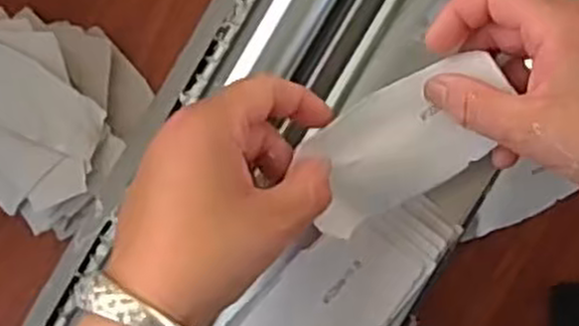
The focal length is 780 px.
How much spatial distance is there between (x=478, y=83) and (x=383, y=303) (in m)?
0.128

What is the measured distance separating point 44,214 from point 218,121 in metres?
0.342

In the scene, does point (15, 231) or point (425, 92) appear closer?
point (425, 92)

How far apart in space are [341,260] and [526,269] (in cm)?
23.6

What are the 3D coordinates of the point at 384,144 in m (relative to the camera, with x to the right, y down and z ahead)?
(0.046, -0.009, 0.372)

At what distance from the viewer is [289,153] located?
0.367 metres

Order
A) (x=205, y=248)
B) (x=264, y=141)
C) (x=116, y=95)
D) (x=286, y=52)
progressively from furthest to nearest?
1. (x=116, y=95)
2. (x=286, y=52)
3. (x=264, y=141)
4. (x=205, y=248)

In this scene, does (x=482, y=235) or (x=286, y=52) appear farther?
(x=482, y=235)

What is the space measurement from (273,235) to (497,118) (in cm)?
11.1

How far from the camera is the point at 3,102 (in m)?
0.618

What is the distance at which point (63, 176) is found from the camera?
0.610m

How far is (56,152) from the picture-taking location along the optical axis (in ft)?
2.003

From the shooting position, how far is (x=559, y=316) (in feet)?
1.866

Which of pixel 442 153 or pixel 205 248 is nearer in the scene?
pixel 205 248

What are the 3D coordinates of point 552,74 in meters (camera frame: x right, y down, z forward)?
(0.112, -0.038, 0.325)

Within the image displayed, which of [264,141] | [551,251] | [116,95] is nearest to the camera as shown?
[264,141]

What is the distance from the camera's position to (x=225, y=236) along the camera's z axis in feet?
1.013

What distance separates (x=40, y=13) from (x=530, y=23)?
1.549 feet

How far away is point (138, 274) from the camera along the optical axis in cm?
29.7

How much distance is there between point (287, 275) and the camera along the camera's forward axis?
0.418m

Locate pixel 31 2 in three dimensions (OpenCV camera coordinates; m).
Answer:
(-0.209, -0.130, 0.689)

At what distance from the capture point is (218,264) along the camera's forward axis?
1.005 ft

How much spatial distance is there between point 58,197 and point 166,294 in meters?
0.342
